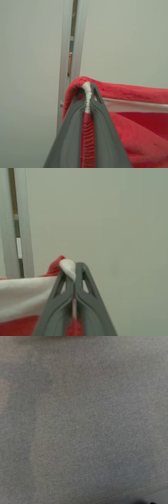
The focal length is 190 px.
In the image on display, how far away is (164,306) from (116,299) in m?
0.129

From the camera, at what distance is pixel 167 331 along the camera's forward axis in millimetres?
539

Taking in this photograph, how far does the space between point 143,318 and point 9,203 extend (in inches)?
19.41

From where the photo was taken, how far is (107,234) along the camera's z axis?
52.6 centimetres

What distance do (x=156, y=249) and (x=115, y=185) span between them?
0.658 ft

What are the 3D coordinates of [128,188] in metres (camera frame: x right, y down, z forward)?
(0.116, -0.167, 0.516)

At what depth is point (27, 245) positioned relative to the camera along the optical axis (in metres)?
0.529

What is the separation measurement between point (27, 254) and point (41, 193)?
0.173 metres

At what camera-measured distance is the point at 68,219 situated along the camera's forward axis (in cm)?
52.3

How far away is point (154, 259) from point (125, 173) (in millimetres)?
239

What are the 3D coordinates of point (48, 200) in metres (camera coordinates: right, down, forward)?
(-0.098, -0.141, 0.520)

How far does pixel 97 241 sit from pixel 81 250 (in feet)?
0.160

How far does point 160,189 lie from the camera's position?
516 millimetres

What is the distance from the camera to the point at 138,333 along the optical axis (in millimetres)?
539

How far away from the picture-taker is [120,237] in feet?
1.726

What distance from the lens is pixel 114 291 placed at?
1.751ft

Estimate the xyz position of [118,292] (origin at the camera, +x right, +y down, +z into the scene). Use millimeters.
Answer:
(93, 112, 534)

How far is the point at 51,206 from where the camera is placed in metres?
0.521
